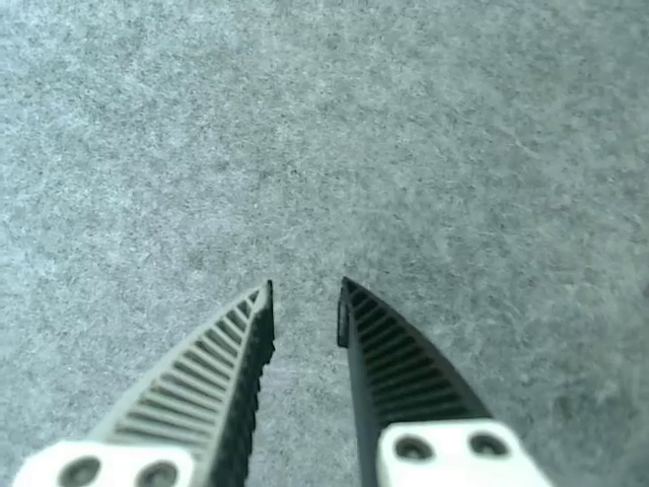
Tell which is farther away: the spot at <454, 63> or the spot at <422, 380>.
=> spot at <454, 63>
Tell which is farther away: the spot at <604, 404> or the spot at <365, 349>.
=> spot at <604, 404>
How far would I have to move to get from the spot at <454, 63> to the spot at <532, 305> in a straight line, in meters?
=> 0.135
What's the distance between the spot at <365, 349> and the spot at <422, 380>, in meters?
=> 0.016
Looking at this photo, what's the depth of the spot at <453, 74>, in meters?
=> 0.249
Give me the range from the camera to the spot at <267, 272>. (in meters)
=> 0.228
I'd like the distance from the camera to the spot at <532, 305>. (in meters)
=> 0.231
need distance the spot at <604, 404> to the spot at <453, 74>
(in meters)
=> 0.186
